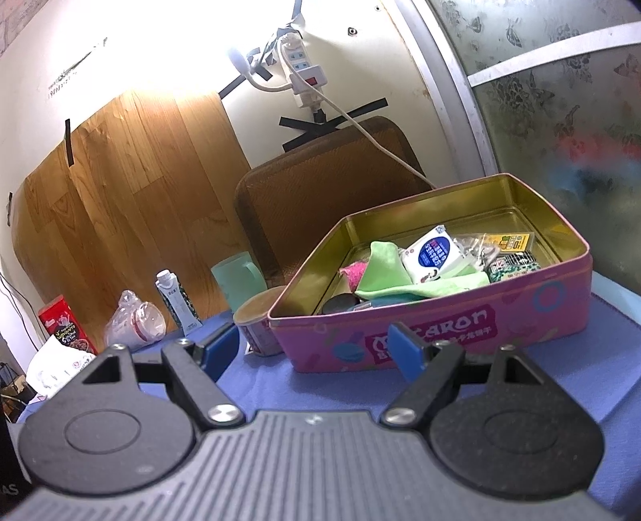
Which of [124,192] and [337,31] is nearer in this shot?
[337,31]

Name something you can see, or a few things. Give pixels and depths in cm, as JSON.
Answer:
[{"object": "white tissue pack", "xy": [432, 252], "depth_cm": 33.3}, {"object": "green cloth", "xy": [385, 269], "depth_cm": 31.1}, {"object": "pink biscuit tin", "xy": [460, 325], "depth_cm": 19.9}]

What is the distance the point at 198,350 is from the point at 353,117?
1.848ft

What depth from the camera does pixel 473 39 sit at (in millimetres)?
365

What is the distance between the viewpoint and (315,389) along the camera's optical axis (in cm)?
25.9

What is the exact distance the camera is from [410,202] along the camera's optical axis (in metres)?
0.481

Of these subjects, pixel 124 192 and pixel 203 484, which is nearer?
pixel 203 484

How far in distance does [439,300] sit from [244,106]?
0.526m

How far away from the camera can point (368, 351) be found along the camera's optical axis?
243mm

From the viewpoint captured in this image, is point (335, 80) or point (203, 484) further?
point (335, 80)

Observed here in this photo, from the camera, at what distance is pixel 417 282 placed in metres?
0.316

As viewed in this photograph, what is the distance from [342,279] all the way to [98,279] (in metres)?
0.622

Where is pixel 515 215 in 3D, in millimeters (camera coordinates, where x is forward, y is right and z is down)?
(388, 319, -63)

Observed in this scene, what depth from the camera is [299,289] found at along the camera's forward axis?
353 millimetres

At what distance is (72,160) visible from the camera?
524 mm

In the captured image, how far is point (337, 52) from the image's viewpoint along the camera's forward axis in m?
0.514

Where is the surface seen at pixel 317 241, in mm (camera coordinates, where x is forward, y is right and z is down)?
(581, 7, -27)

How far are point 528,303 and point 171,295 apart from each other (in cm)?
56.2
